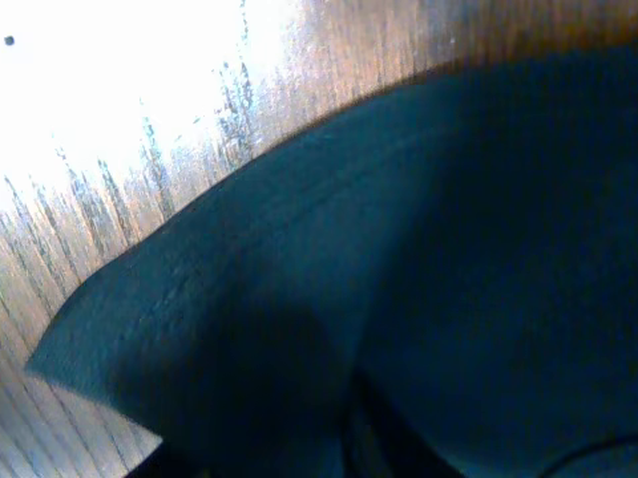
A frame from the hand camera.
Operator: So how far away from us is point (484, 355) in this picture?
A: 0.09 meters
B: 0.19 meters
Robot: A
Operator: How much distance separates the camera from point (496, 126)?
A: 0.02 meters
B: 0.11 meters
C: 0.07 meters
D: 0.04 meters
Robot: C
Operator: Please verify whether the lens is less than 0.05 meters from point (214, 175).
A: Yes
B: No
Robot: B
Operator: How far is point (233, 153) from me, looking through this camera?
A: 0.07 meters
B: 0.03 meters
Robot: A
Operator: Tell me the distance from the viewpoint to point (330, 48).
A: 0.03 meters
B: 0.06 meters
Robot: B
